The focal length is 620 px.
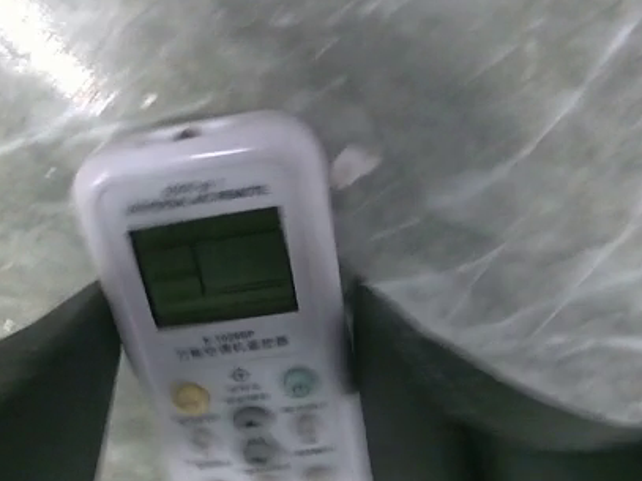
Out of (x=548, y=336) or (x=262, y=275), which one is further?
(x=548, y=336)

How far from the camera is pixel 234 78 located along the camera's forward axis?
127 millimetres

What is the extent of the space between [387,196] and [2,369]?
0.288 ft

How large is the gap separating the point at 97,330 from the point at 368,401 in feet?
0.181

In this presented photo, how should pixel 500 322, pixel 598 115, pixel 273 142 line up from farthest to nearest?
1. pixel 500 322
2. pixel 598 115
3. pixel 273 142

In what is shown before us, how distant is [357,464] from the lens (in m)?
0.145

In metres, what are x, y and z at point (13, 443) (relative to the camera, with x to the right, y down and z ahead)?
(-0.039, 0.026, 0.076)

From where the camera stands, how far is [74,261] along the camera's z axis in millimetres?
145

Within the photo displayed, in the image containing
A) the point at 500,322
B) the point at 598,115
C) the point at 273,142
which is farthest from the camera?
the point at 500,322

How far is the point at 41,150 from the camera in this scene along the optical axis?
13.1 centimetres

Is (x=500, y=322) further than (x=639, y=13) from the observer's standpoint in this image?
Yes

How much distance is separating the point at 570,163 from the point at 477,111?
0.083 ft

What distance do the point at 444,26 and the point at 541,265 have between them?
0.208 feet

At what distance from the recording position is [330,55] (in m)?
0.126

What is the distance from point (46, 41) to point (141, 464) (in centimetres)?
12.1

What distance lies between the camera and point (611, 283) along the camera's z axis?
0.516 ft

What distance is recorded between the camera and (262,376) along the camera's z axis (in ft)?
0.432

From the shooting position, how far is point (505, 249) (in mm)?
151

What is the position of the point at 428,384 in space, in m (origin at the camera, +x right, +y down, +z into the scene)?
(0.015, 0.020, 0.090)

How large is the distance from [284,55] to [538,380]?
109mm

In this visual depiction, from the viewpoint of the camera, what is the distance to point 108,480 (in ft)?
0.590

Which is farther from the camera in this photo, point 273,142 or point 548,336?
point 548,336

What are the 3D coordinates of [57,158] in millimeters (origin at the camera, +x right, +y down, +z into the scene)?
(-59, -18, 132)
